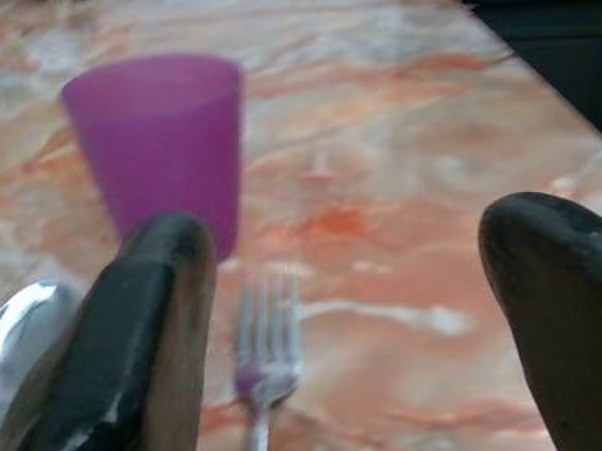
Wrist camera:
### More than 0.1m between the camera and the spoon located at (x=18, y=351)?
yes

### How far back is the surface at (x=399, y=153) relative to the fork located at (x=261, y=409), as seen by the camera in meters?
0.163m

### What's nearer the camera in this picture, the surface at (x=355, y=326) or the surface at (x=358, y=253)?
the surface at (x=355, y=326)

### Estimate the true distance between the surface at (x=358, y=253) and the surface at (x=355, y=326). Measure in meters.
0.049m

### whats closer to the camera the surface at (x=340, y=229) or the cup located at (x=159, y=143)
the cup located at (x=159, y=143)

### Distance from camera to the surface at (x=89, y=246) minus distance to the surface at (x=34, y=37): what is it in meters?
-0.368m

